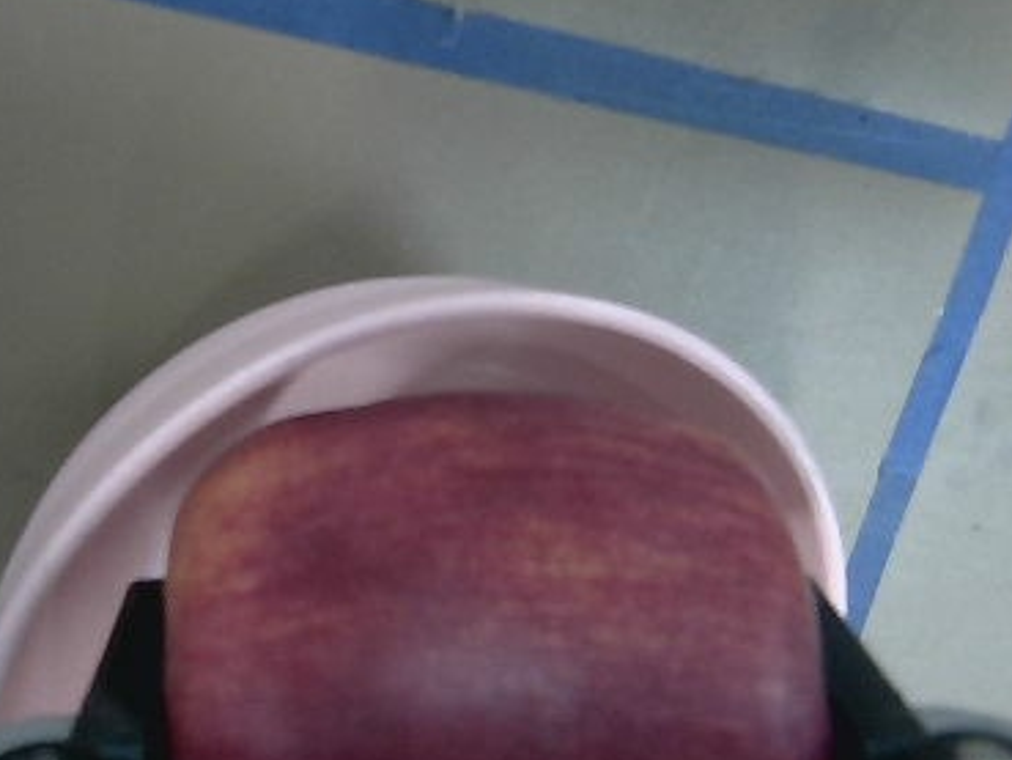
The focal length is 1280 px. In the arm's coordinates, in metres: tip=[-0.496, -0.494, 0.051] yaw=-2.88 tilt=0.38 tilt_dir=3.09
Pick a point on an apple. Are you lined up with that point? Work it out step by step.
Apple: pixel (497, 709)
Spot straight below the gripper: (468, 643)
Gap right in the picture ≈ -0.013 m (measured in the arm's xy plane; from this camera angle, the point appears right of the landing spot)
Gap up in the picture ≈ 0.017 m (measured in the arm's xy plane; from this camera angle, the point appears below the landing spot)
Picture right, in the arm's axes = (cos(yaw), sin(yaw)) = (cos(-2.88), sin(-2.88)) = (-0.966, -0.259)
Picture up, in the arm's axes = (-sin(yaw), cos(yaw)) = (0.259, -0.966)
Move = gap right · picture right + gap up · picture up = -0.013 · (-0.966, -0.259) + 0.017 · (0.259, -0.966) = (0.017, -0.013) m
Goal = tip + move = (-0.496, -0.494) + (0.017, -0.013) = (-0.479, -0.507) m
Length of the move = √(0.017² + (-0.013)²) = 0.021 m
Lined up (within 0.02 m)? 0.021 ≥ 0.02, so no
